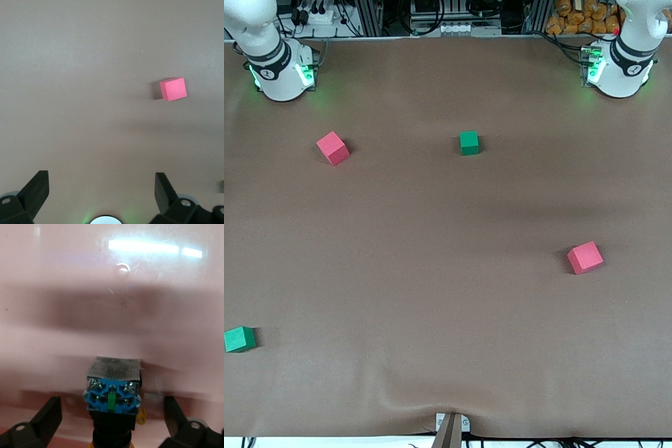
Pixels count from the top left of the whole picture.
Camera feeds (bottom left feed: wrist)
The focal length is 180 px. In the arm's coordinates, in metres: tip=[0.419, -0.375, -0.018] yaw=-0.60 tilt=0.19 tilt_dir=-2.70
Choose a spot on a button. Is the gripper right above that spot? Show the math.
Button: pixel (113, 403)
Spot straight below the gripper: (112, 402)
Gap right in the picture ~ 0.007 m
Gap up in the picture ~ 0.028 m
Picture right, in the arm's axes = (cos(yaw), sin(yaw)) = (cos(-0.60), sin(-0.60)) = (0.825, -0.565)
Picture up, in the arm's axes = (-sin(yaw), cos(yaw)) = (0.565, 0.825)
Move = gap right * picture right + gap up * picture up = 0.007 * (0.825, -0.565) + 0.028 * (0.565, 0.825) = (0.022, 0.019) m
New position = tip + move = (0.419, -0.375) + (0.022, 0.019) = (0.441, -0.356) m
Distance to move = sqrt(0.022**2 + 0.019**2) = 0.029 m
Lined up (within 0.02 m)? 0.029 >= 0.02, so no
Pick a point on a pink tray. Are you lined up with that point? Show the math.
Pink tray: pixel (170, 317)
Spot straight below the gripper: (112, 402)
Gap right in the picture ~ 0.045 m
Gap up in the picture ~ 0.079 m
Picture right, in the arm's axes = (cos(yaw), sin(yaw)) = (cos(-0.60), sin(-0.60)) = (0.825, -0.565)
Picture up, in the arm's axes = (-sin(yaw), cos(yaw)) = (0.565, 0.825)
Move = gap right * picture right + gap up * picture up = 0.045 * (0.825, -0.565) + 0.079 * (0.565, 0.825) = (0.082, 0.040) m
New position = tip + move = (0.419, -0.375) + (0.082, 0.040) = (0.501, -0.335) m
Distance to move = sqrt(0.082**2 + 0.040**2) = 0.091 m
Lined up (within 0.02 m)? 0.091 >= 0.02, so no
